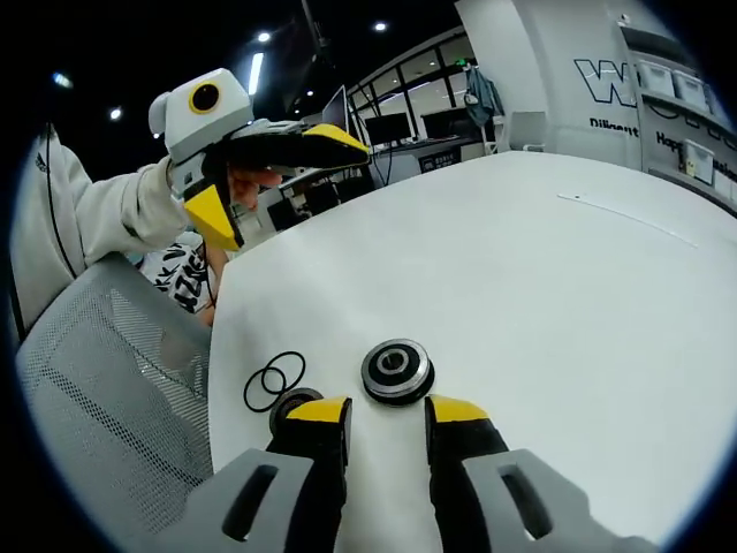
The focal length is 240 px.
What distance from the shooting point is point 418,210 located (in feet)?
1.345

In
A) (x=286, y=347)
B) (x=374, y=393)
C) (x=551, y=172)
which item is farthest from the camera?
(x=551, y=172)

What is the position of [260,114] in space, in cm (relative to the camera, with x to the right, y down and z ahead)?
(-236.0, -334.9, 356.6)

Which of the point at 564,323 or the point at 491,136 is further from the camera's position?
the point at 491,136

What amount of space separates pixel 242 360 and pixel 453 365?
0.191 m

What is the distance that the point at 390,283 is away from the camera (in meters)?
0.242

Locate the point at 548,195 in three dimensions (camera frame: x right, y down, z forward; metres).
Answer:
(0.300, -0.156, 0.337)

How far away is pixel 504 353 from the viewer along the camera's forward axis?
0.455ft

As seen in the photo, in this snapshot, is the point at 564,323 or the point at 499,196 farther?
the point at 499,196

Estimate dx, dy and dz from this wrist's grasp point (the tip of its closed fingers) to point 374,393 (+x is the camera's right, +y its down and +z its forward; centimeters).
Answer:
(-0.7, 0.1, 0.3)

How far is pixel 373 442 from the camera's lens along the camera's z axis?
115 millimetres

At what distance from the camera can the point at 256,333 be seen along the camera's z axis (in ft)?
0.764

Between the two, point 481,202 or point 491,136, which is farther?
point 491,136

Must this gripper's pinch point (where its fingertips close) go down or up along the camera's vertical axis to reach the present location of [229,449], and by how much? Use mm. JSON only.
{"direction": "down", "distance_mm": 58}

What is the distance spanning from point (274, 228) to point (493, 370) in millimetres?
4182

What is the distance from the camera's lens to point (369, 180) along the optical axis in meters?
0.885

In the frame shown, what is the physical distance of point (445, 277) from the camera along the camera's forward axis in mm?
227

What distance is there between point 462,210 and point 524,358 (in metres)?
0.285

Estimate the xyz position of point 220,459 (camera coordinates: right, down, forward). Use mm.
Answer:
(-115, 127, 113)

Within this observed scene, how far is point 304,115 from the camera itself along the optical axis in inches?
170.84

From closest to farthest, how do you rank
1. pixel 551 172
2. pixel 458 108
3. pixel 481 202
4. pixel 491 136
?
1. pixel 481 202
2. pixel 551 172
3. pixel 491 136
4. pixel 458 108

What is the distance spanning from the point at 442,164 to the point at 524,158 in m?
1.522

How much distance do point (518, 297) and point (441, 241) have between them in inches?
5.33

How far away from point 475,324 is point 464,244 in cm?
12.7

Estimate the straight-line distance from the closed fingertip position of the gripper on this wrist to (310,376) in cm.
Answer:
7.1

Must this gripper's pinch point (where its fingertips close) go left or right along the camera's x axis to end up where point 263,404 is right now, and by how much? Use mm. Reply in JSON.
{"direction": "left", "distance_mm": 92}

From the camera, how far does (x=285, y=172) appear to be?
0.177 meters
